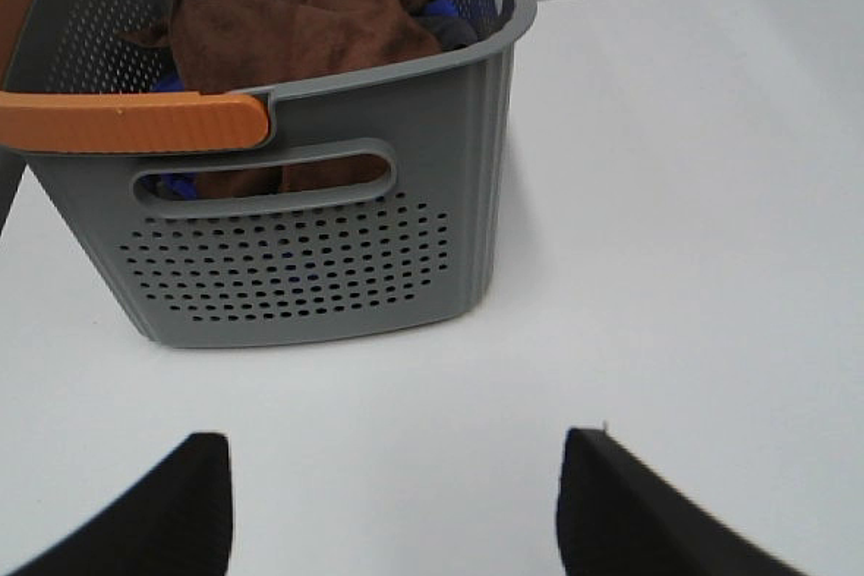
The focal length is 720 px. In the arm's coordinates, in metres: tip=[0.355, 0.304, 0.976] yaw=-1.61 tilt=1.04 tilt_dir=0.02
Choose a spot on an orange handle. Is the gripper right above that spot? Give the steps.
Orange handle: pixel (103, 120)
Spot straight below the gripper: below the picture
Gap right in the picture ≈ -0.122 m
Gap up in the picture ≈ 0.188 m
Picture right, in the arm's axes = (cos(yaw), sin(yaw)) = (cos(-1.61), sin(-1.61)) = (-0.039, -0.999)
Picture up, in the arm's axes = (-sin(yaw), cos(yaw)) = (0.999, -0.039)
Move = gap right × picture right + gap up × picture up = -0.122 × (-0.039, -0.999) + 0.188 × (0.999, -0.039) = (0.193, 0.115) m
Goal = tip + move = (0.355, 0.304) + (0.193, 0.115) = (0.548, 0.419) m
Distance to move = √(0.193² + 0.115²) = 0.225 m
Lined up (within 0.02 m)? 0.225 ≥ 0.02, so no
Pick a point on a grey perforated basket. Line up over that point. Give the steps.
Grey perforated basket: pixel (309, 251)
Spot straight below the gripper: below the picture
Gap right in the picture ≈ -0.055 m
Gap up in the picture ≈ 0.201 m
Picture right, in the arm's axes = (cos(yaw), sin(yaw)) = (cos(-1.61), sin(-1.61)) = (-0.039, -0.999)
Picture up, in the arm's axes = (-sin(yaw), cos(yaw)) = (0.999, -0.039)
Move = gap right × picture right + gap up × picture up = -0.055 × (-0.039, -0.999) + 0.201 × (0.999, -0.039) = (0.203, 0.047) m
Goal = tip + move = (0.355, 0.304) + (0.203, 0.047) = (0.558, 0.351) m
Distance to move = √(0.203² + 0.047²) = 0.208 m
Already lined up (within 0.02 m)? 0.208 ≥ 0.02, so no
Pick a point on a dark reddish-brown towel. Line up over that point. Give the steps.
Dark reddish-brown towel: pixel (299, 38)
Spot straight below the gripper: below the picture
Gap right in the picture ≈ -0.062 m
Gap up in the picture ≈ 0.318 m
Picture right, in the arm's axes = (cos(yaw), sin(yaw)) = (cos(-1.61), sin(-1.61)) = (-0.039, -0.999)
Picture up, in the arm's axes = (-sin(yaw), cos(yaw)) = (0.999, -0.039)
Move = gap right × picture right + gap up × picture up = -0.062 × (-0.039, -0.999) + 0.318 × (0.999, -0.039) = (0.320, 0.050) m
Goal = tip + move = (0.355, 0.304) + (0.320, 0.050) = (0.675, 0.354) m
Distance to move = √(0.320² + 0.050²) = 0.324 m
Already lined up (within 0.02 m)? 0.324 ≥ 0.02, so no
